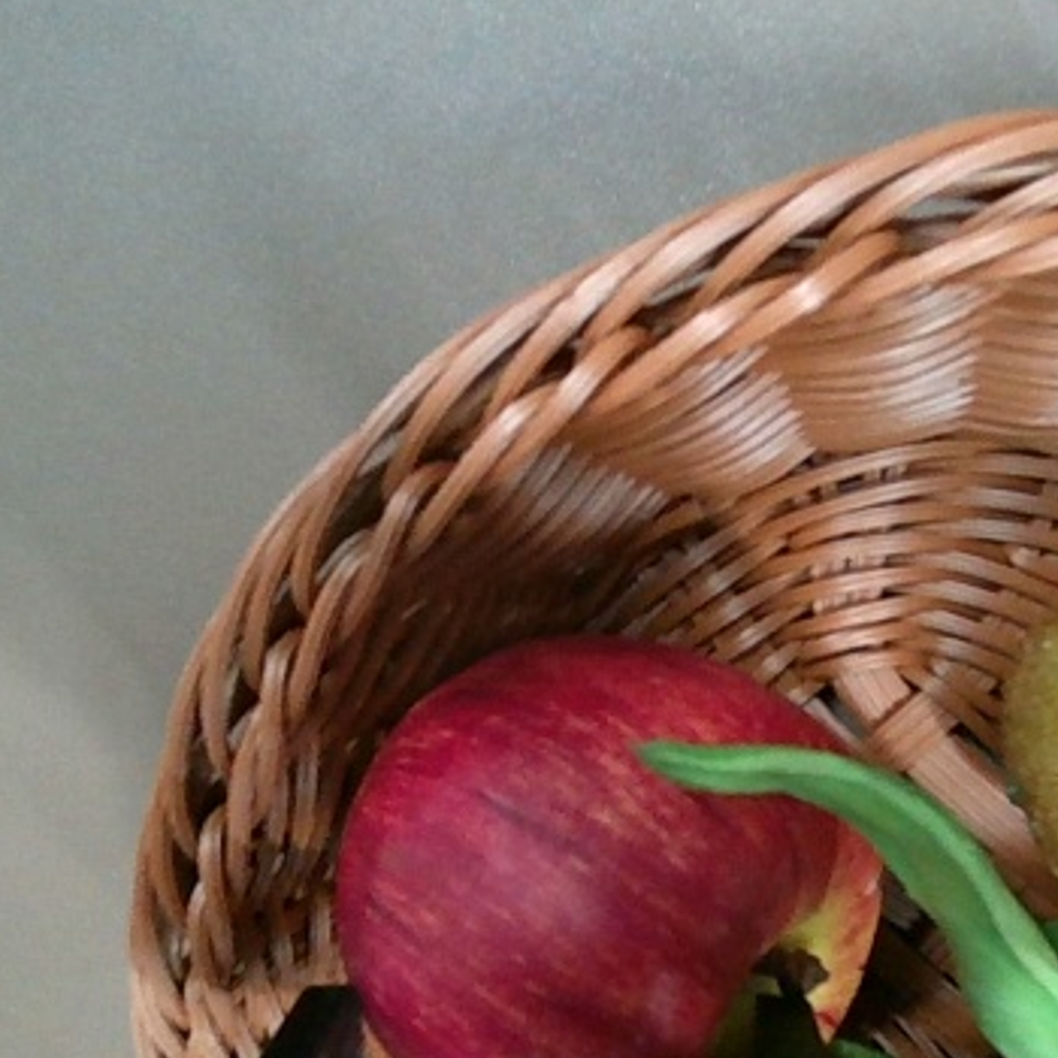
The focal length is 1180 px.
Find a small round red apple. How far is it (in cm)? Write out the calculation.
Position in the image: (575, 932)
Edges: (411, 714), (727, 1013)
Apparent span = √((727 - 411)² + (1013 - 714)²) = 435 px
True span ≈ 5.1 cm
Distance = focal length × true span / apparent span = 1180 × 5.1 / 435 = 13.8 cm
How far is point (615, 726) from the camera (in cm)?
13.6
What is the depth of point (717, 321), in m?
0.128
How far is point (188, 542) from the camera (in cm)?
20.9
